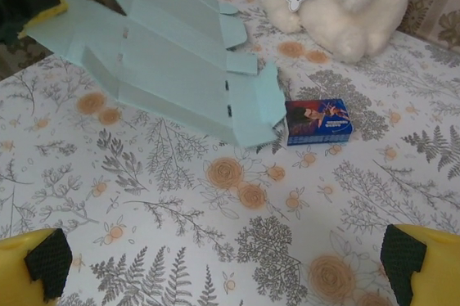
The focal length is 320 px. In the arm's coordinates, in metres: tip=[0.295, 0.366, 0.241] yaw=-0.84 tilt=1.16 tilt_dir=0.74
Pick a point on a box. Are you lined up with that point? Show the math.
Box: pixel (313, 120)
Spot straight below the gripper: below the picture
Error right in the picture ≈ 0.098 m
Error up in the picture ≈ 0.206 m
Picture right, in the arm's axes = (cos(yaw), sin(yaw)) = (cos(-0.84), sin(-0.84)) = (0.667, -0.745)
Picture up, in the arm's axes = (-sin(yaw), cos(yaw)) = (0.745, 0.667)
Move = error right * picture right + error up * picture up = 0.098 * (0.667, -0.745) + 0.206 * (0.745, 0.667) = (0.219, 0.064) m
Goal = tip + move = (0.295, 0.366) + (0.219, 0.064) = (0.514, 0.430) m
Distance to move = sqrt(0.219^2 + 0.064^2) = 0.228 m
Lined up (within 0.02 m)? 0.228 >= 0.02, so no
